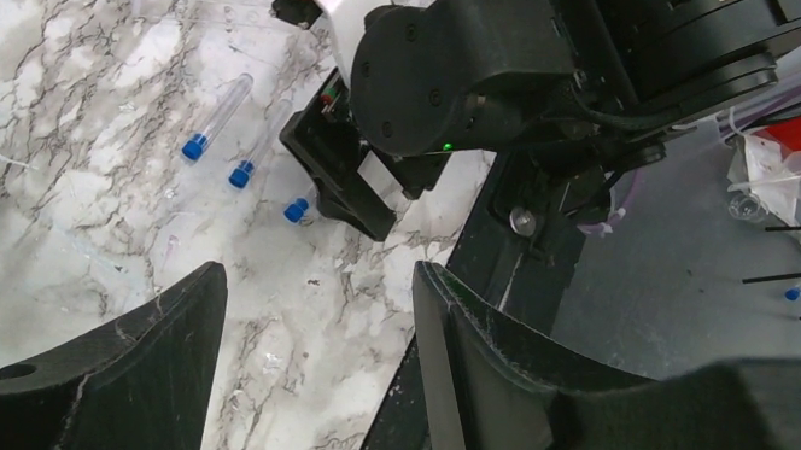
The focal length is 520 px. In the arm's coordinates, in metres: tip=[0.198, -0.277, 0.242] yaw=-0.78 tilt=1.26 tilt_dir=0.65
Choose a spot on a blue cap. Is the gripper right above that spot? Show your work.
Blue cap: pixel (241, 174)
Where the gripper would land: (191, 346)
Offset right in the picture ≈ 0.021 m
Offset up in the picture ≈ 0.121 m
Picture right, in the arm's axes = (cos(yaw), sin(yaw)) = (cos(-0.78), sin(-0.78)) = (0.711, -0.703)
Picture up, in the arm's axes = (-sin(yaw), cos(yaw)) = (0.703, 0.711)
Move = offset right * picture right + offset up * picture up = 0.021 * (0.711, -0.703) + 0.121 * (0.703, 0.711) = (0.100, 0.071) m
New position = tip + move = (0.198, -0.277) + (0.100, 0.071) = (0.298, -0.206) m
Length of the move = sqrt(0.100^2 + 0.071^2) = 0.123 m
Lined up (within 0.02 m)? 0.123 >= 0.02, so no
